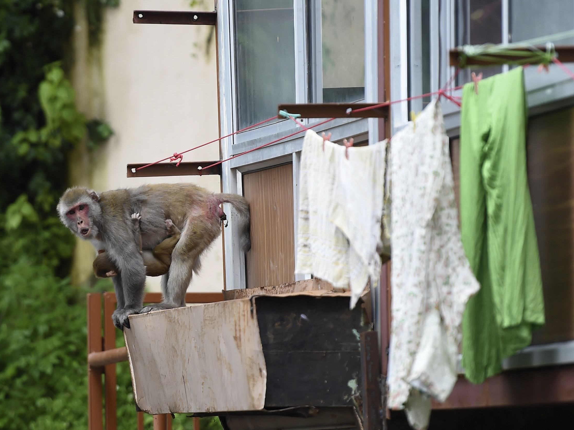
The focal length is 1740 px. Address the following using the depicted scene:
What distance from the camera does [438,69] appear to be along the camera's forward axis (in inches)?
387

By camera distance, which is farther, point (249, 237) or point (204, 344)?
point (249, 237)

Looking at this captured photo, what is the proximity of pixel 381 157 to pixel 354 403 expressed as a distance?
182cm

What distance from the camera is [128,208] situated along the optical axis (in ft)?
46.7

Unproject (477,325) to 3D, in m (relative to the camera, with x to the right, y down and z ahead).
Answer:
(0.88, 0.51, 8.01)

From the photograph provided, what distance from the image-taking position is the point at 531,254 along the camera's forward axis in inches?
293

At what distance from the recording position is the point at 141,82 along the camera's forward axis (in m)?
24.7

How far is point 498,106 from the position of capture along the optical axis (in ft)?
25.2

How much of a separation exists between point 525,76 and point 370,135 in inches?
90.1

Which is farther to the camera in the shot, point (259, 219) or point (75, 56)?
point (75, 56)

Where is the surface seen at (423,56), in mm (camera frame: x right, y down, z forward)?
(785, -915, 10029)

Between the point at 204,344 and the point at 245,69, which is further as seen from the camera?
the point at 245,69

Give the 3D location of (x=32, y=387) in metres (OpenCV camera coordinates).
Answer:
(-3.58, 2.43, 24.38)

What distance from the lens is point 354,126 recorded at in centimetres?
1102

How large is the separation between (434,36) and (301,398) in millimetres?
2208

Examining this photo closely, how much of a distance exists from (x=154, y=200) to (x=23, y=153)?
539 inches

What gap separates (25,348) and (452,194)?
711 inches

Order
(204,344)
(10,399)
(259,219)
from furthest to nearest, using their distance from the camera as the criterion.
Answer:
(10,399) > (259,219) > (204,344)

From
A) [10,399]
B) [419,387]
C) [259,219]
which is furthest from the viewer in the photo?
[10,399]

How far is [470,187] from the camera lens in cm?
780

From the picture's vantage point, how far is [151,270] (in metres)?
14.1

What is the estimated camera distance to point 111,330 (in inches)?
619

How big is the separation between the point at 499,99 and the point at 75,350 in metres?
18.5
